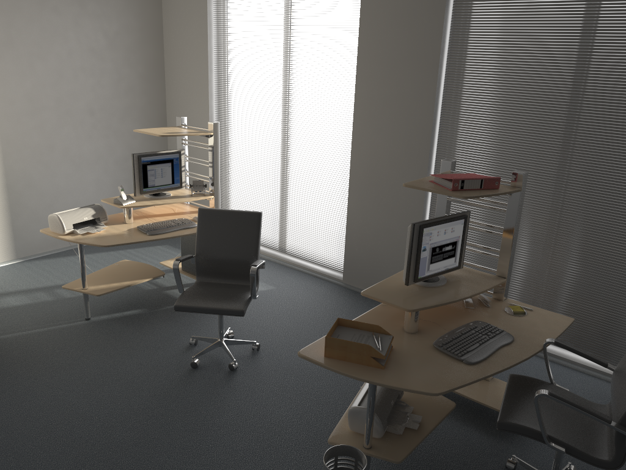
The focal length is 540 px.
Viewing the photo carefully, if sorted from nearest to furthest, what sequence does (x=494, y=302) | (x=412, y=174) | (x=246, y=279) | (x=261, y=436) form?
(x=261, y=436) < (x=494, y=302) < (x=246, y=279) < (x=412, y=174)

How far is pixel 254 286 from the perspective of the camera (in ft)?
12.3

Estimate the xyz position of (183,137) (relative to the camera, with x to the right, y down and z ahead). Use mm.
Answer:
(-1254, -941, 5231)

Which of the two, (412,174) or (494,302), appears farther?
(412,174)

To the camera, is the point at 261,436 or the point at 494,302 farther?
the point at 494,302

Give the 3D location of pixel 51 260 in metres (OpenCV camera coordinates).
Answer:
(-2.78, 0.27, 5.75)

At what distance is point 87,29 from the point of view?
568 cm

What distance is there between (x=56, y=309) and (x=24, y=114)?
2.08m

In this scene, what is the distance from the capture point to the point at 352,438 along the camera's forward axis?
2.84 metres

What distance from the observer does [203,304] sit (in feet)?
12.1

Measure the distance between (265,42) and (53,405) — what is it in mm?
3834

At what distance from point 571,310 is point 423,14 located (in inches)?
101

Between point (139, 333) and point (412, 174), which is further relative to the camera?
point (412, 174)

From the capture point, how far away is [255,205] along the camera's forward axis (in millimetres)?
6105

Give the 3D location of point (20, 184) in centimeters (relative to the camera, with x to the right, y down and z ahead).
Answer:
(-298, -51, 552)

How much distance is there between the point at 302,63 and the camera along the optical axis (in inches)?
206

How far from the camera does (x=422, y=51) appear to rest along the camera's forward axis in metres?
4.37

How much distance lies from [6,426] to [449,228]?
289 centimetres

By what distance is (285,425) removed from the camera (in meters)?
3.35

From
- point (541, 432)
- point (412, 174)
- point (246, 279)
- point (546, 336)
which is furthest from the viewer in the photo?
point (412, 174)

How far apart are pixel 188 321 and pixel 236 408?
128 cm

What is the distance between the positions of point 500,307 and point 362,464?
1371 millimetres

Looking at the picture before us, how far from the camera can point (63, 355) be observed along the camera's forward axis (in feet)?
13.1
